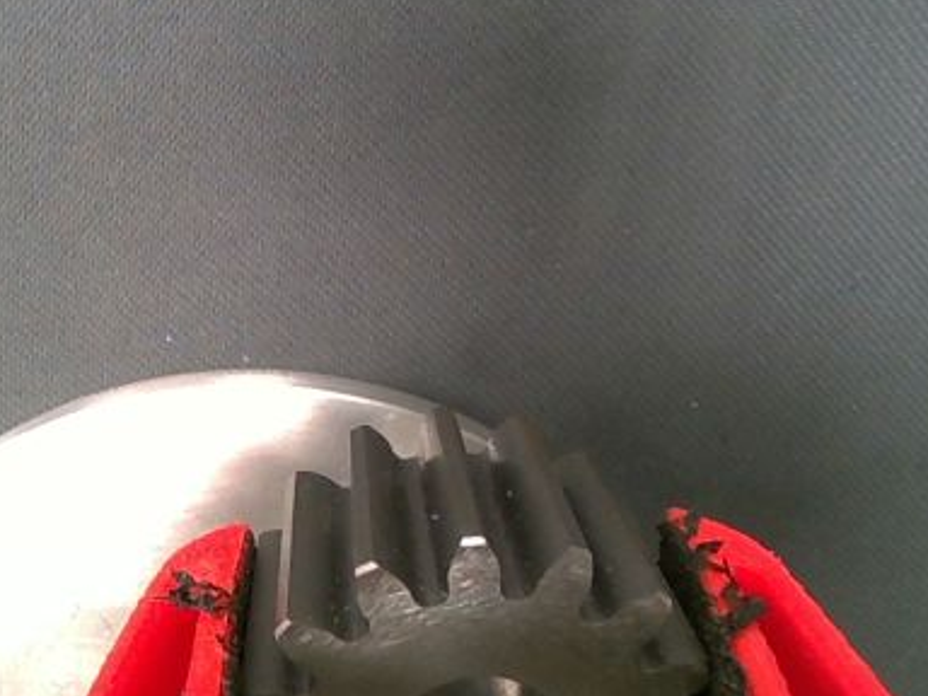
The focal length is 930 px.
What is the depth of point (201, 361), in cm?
13.5
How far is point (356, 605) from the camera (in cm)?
7.8
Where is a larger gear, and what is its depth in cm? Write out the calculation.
Location: (474, 648)
Endpoints: (247, 653), (702, 653)
Apparent size = 702 - 247 = 455 px
Physical size ≈ 3.9 cm
Distance = focal length * physical size / apparent size = 930 * 3.9 / 455 = 8.0 cm
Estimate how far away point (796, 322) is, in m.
0.140
